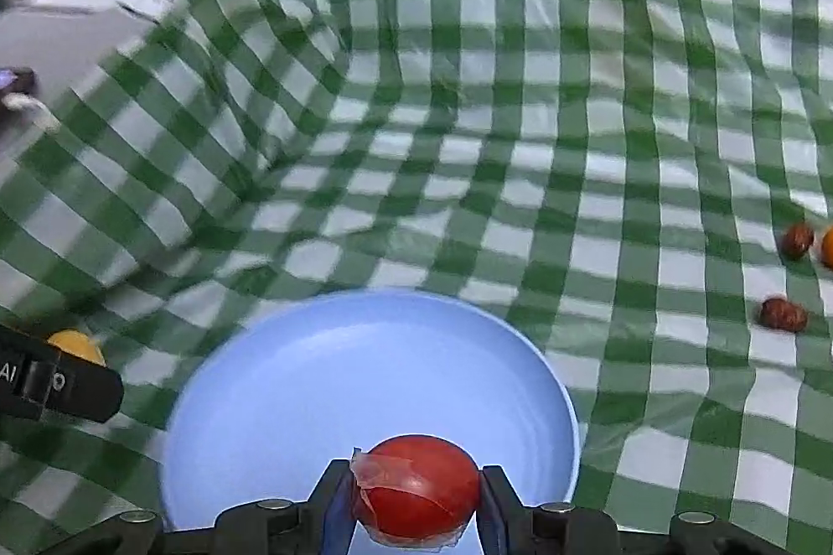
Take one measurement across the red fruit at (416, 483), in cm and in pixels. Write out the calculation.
Actual span ~ 2.5 cm
Edge pixels: (416, 435), (416, 547)
Apparent span = 547 - 435 = 112 px
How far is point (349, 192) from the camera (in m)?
0.48
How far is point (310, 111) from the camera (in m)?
0.56
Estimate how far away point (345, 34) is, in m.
0.58
